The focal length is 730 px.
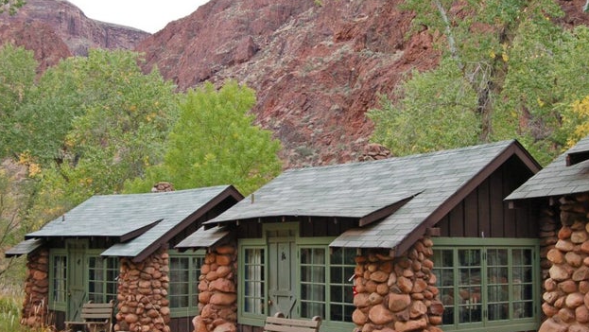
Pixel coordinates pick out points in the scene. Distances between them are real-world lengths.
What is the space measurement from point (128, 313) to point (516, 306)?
27.1 ft

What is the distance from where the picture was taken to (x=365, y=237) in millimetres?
10587

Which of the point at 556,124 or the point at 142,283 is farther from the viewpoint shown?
the point at 556,124

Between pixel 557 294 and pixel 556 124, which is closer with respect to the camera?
pixel 557 294

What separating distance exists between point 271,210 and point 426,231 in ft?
9.85

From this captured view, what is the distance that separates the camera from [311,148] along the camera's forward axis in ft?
180

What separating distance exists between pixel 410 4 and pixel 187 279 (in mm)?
11352

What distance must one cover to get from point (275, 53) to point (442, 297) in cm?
6487

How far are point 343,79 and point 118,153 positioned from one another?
30.2m

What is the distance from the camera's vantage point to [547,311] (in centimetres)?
848

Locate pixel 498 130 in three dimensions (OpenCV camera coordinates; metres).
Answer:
(6.88, -1.21, 24.58)

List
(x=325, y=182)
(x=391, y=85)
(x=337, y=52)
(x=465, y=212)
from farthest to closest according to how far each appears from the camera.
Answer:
(x=337, y=52) > (x=391, y=85) > (x=325, y=182) > (x=465, y=212)

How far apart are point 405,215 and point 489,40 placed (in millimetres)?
12226

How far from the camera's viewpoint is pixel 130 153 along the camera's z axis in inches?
1265

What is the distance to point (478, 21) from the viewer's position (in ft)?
69.4

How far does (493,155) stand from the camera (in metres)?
11.7

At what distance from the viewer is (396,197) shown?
11563mm

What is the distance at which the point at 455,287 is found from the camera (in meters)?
11.3

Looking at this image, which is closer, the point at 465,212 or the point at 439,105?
the point at 465,212

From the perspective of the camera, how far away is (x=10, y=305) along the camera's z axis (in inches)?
797

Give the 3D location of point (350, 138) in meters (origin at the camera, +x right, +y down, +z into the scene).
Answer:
(4.10, -2.01, 53.59)

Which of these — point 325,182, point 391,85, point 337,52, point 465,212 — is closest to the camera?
point 465,212

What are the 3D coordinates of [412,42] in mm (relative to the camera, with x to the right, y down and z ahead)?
(8791, -9211, 54350)
